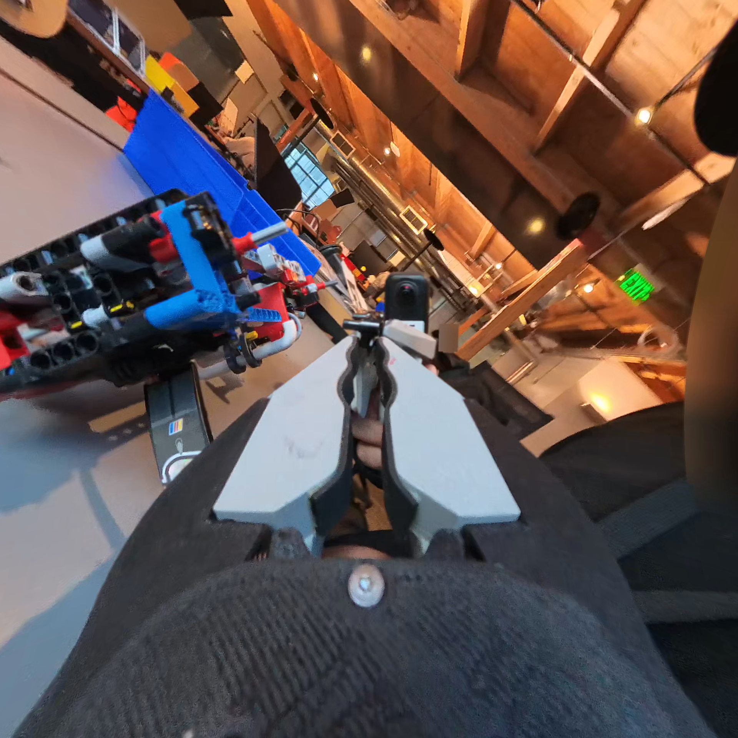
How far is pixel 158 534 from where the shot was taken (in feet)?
0.198

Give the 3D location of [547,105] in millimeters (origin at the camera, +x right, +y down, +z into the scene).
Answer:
(1851, -2735, 3210)

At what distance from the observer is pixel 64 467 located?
0.122 m

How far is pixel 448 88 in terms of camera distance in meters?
3.582

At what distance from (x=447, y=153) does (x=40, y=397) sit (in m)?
4.789

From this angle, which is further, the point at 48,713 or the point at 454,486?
the point at 454,486

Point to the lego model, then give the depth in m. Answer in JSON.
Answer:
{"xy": [132, 295], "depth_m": 0.113}

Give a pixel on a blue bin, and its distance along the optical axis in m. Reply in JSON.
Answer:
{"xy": [200, 167], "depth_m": 0.424}

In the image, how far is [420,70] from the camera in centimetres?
366.7

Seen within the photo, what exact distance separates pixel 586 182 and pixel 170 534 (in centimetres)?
466.4

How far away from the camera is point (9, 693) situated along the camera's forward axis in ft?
0.256

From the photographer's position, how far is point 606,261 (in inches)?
140.05

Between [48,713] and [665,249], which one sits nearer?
[48,713]

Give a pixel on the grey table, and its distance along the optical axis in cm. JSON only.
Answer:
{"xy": [52, 187], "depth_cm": 25.9}

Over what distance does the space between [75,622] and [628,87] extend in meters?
4.091

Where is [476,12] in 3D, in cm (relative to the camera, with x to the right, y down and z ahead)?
(100.5, -335.0, 290.7)

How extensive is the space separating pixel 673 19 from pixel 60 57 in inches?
142.14

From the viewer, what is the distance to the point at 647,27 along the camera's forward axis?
86.14 inches

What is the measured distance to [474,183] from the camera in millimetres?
3864

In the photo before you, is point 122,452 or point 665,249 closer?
point 122,452
